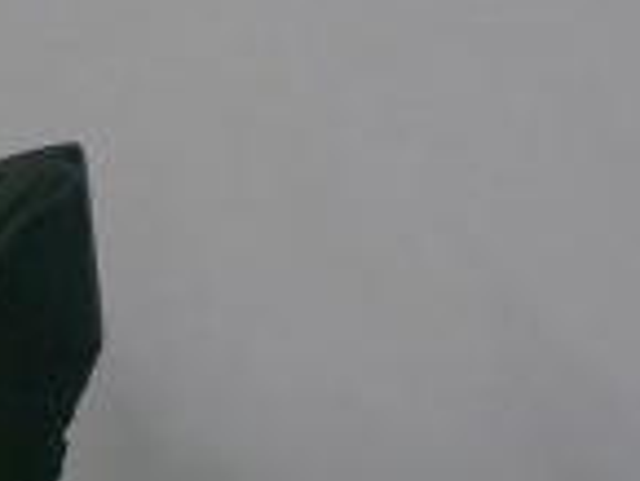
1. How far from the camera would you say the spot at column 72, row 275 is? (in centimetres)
9.2 cm
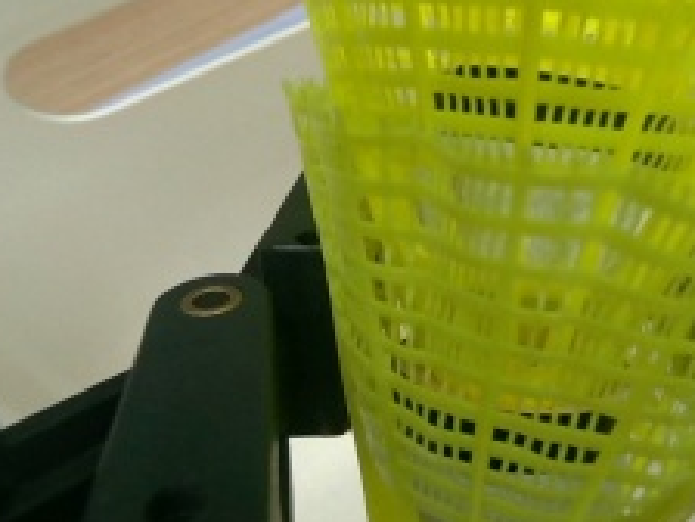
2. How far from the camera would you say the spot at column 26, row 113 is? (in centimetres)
15.2 cm
